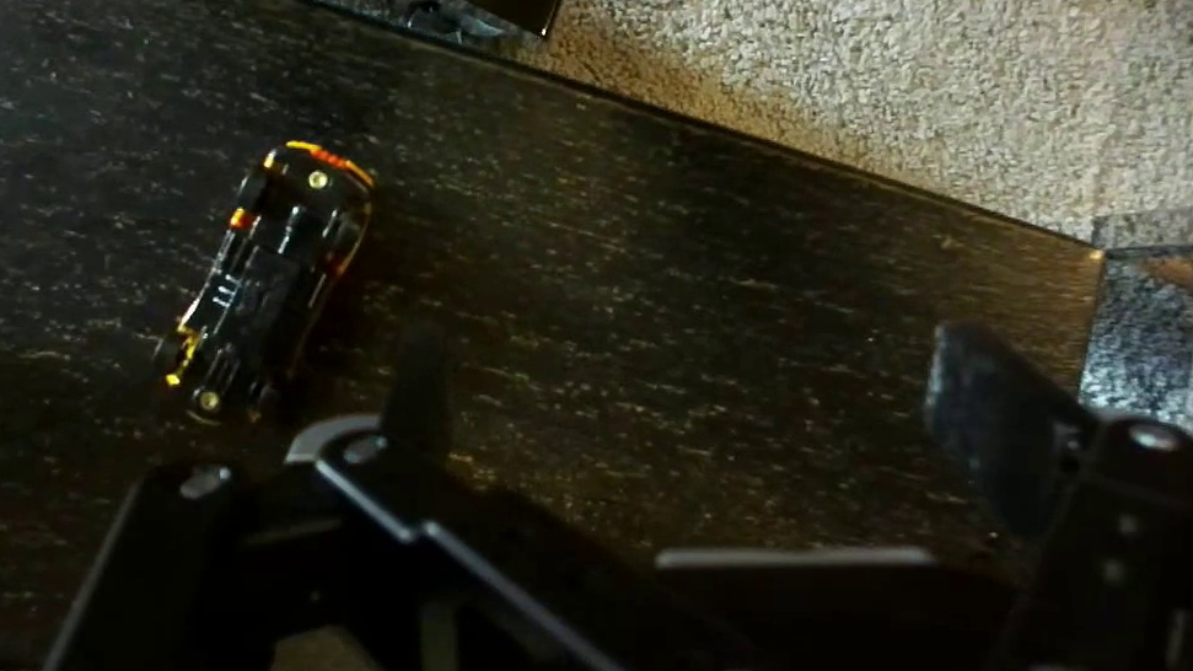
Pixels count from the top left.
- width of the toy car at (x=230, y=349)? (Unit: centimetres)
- 2.8 centimetres
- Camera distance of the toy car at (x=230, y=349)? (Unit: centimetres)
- 22.2 centimetres
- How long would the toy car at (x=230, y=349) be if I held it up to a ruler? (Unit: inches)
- 3.0 inches
